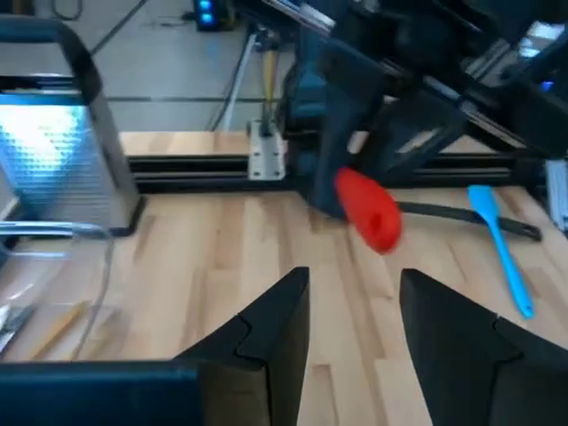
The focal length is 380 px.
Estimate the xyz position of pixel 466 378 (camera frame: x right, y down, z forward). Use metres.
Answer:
(0.033, 0.030, 0.065)

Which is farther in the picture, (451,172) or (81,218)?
(451,172)

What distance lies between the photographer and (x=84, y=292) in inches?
17.21

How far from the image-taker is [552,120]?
17.0 cm

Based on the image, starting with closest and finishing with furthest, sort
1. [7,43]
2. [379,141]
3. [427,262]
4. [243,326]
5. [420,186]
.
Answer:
[243,326], [379,141], [7,43], [427,262], [420,186]

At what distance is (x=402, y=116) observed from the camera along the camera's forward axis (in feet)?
0.588

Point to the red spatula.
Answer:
(368, 213)

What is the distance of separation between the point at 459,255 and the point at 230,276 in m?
0.291

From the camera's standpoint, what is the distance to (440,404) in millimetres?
76

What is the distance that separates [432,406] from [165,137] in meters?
0.667

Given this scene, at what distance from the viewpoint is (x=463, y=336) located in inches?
2.58

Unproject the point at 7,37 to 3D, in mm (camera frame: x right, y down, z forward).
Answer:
(-250, -160, 375)

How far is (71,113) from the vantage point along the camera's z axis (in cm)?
40.7

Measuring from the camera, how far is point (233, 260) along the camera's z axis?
471mm

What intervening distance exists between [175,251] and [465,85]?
393 millimetres

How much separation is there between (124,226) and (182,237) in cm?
7.2

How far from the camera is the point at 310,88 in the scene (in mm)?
474

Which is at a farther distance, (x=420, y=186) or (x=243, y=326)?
(x=420, y=186)
